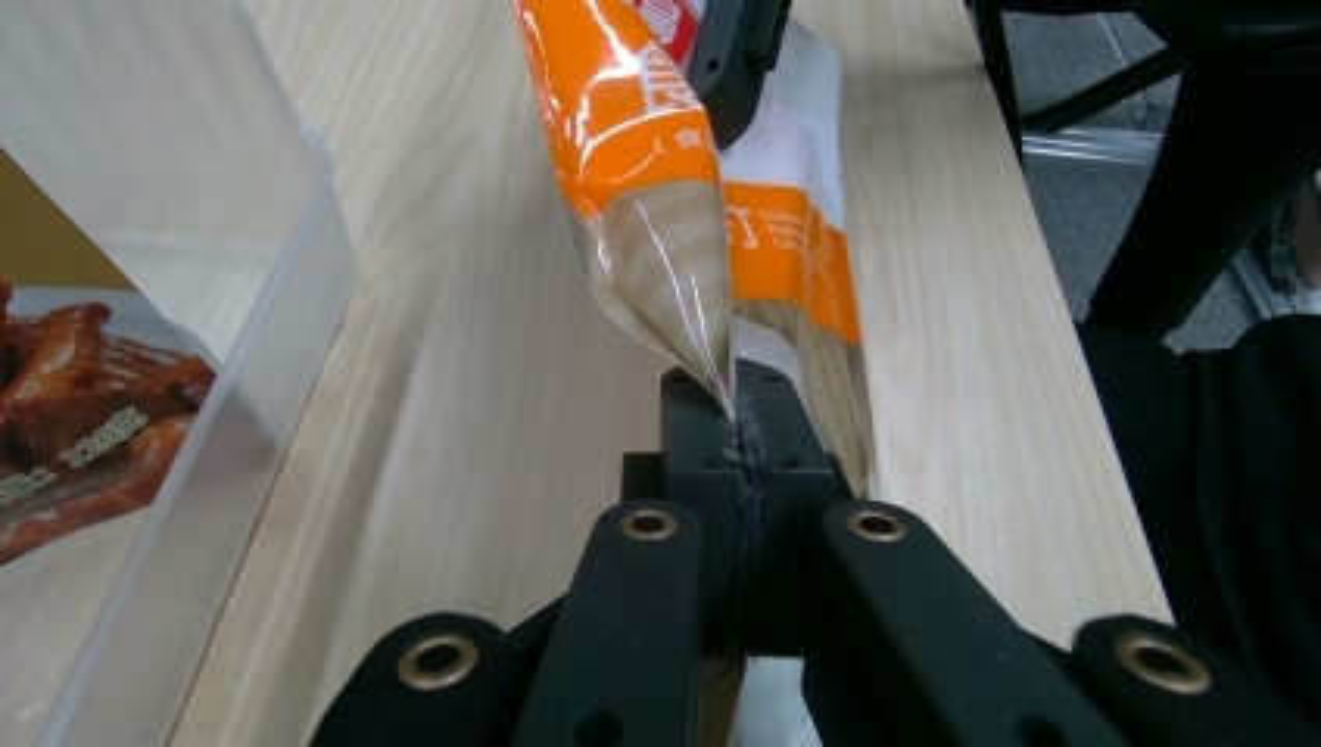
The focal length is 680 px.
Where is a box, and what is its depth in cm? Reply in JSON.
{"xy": [154, 132], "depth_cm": 21.3}
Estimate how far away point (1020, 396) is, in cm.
22.6
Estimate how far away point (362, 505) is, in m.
0.195
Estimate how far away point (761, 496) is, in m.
0.083
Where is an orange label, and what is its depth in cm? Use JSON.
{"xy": [624, 122], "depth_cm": 11.1}
